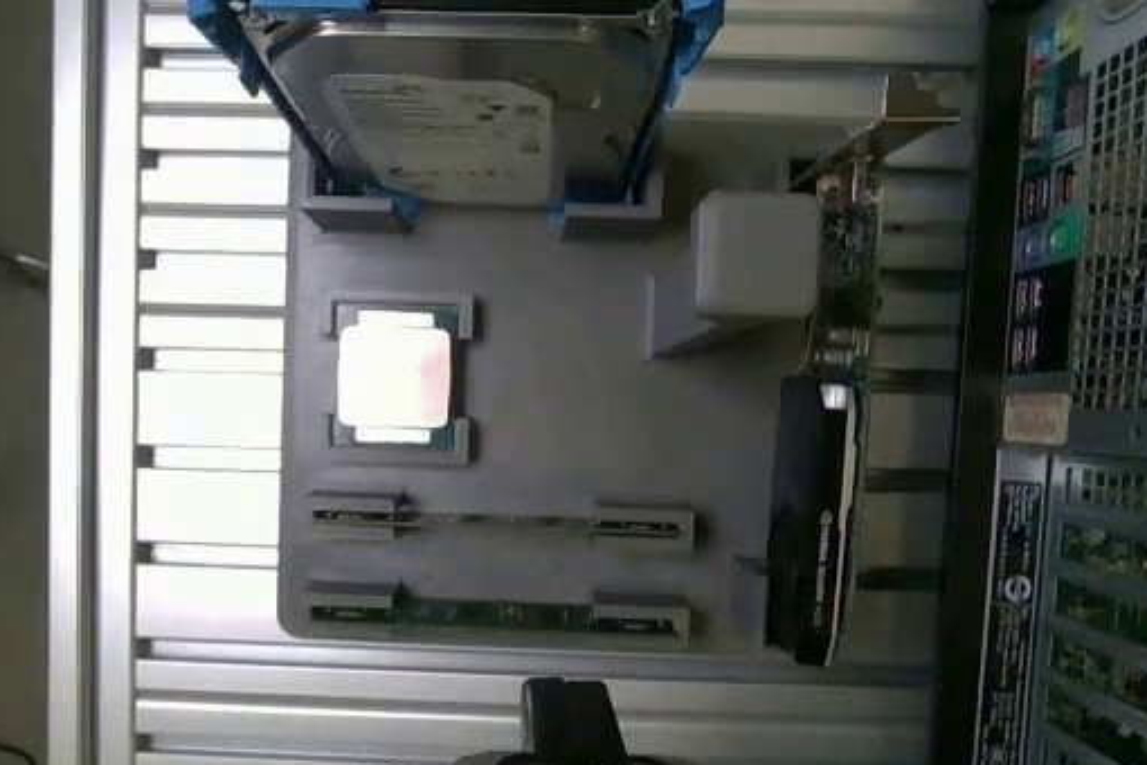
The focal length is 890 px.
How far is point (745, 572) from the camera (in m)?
0.327
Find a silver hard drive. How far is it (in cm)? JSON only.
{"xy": [450, 124], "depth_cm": 25.1}
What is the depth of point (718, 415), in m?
0.342
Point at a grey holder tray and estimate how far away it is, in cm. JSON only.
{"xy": [516, 361], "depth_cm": 34.4}
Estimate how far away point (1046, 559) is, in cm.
32.4
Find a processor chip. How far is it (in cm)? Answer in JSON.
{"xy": [396, 381], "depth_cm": 33.3}
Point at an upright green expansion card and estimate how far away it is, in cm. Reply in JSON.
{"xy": [835, 361], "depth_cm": 27.8}
